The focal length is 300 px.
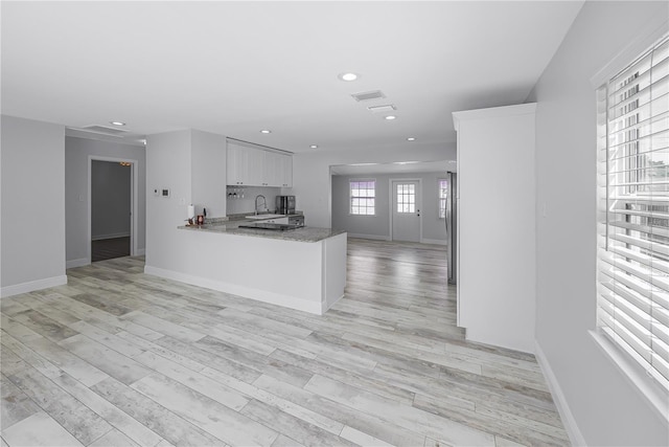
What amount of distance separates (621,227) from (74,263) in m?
7.52

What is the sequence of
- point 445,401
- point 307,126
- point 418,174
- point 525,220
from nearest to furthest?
point 445,401 → point 525,220 → point 307,126 → point 418,174

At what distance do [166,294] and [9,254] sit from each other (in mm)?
2100

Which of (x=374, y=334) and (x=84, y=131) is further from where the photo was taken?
(x=84, y=131)

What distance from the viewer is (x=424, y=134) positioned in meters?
4.98

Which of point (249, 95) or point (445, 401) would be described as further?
point (249, 95)

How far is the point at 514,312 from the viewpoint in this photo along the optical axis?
270 cm

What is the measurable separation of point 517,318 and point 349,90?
260cm

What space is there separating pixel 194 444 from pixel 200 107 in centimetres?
322

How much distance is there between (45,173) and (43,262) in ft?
4.18

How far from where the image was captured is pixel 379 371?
7.79 feet

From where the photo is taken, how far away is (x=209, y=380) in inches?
88.0

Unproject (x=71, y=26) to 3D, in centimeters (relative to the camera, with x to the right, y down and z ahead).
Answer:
(-162, -121, 187)

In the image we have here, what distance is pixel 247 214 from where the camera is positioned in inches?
255

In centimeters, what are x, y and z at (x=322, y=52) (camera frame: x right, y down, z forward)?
(-9, -122, 217)

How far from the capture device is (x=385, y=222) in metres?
9.68

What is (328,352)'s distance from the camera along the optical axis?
265cm

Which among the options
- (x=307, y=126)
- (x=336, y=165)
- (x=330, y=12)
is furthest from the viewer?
(x=336, y=165)

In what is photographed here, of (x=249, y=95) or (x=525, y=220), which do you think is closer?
(x=525, y=220)

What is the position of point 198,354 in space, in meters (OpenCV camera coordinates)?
(-1.17, 1.12, 2.60)

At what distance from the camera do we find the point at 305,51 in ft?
7.07

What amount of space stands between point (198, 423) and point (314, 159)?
575 cm

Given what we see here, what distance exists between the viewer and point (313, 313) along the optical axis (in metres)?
3.54
